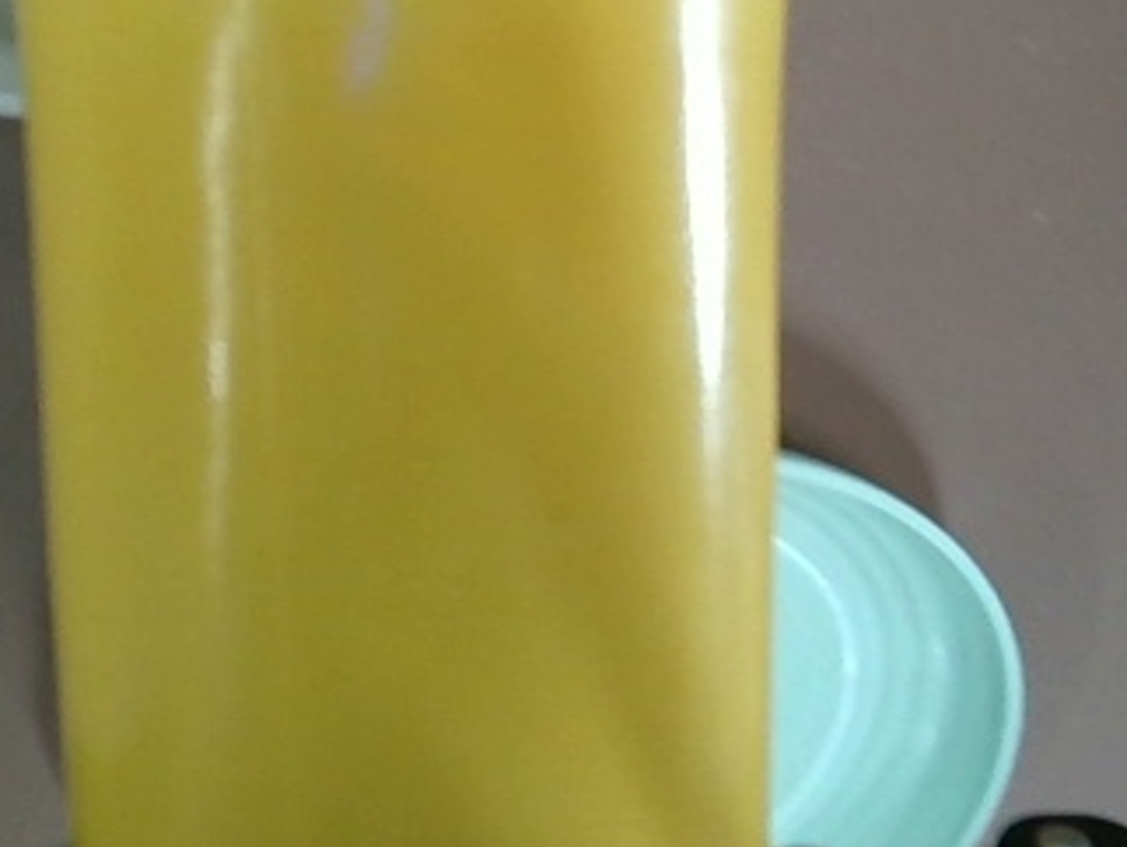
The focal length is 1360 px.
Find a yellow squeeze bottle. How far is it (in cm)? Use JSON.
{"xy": [404, 36], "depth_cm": 6.9}
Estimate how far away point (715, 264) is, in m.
0.078
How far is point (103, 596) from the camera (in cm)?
7.6
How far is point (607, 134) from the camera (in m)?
0.072
